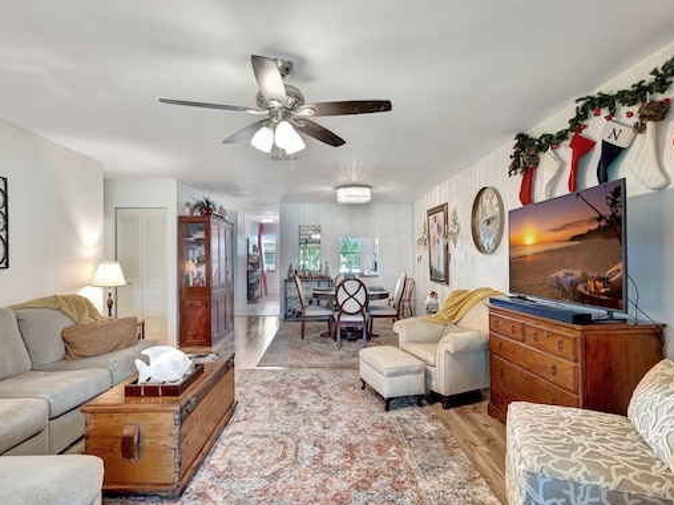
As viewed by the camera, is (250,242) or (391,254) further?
(250,242)

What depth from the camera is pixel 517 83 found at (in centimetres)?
233

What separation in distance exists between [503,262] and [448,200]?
186cm

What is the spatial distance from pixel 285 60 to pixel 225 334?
4.83 meters

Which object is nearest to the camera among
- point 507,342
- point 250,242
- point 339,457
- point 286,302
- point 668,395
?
point 668,395

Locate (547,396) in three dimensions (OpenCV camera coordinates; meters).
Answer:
(1.33, 0.92, 2.22)

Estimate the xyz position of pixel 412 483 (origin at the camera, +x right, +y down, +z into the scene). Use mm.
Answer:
(433, 1325, 1985)

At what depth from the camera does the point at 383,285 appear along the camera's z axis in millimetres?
7423

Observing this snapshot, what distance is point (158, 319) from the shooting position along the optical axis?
501 centimetres

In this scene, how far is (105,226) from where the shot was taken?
4943mm

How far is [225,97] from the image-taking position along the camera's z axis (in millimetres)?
2481

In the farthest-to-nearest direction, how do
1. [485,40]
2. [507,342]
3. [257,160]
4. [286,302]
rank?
[286,302], [257,160], [507,342], [485,40]

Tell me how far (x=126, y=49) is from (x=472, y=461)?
3.16 meters

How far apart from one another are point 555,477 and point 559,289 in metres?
1.39

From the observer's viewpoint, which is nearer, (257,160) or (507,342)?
(507,342)

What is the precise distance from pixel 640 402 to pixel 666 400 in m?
0.18

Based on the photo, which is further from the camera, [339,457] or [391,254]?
[391,254]

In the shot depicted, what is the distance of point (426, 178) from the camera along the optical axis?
5203 mm

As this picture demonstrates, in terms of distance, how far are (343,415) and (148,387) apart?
1554 mm

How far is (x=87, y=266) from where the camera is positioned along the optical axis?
4.00 metres

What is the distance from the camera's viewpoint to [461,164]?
4363mm

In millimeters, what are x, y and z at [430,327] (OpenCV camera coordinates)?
(986, 805, 3734)

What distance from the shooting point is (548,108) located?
2.73 m
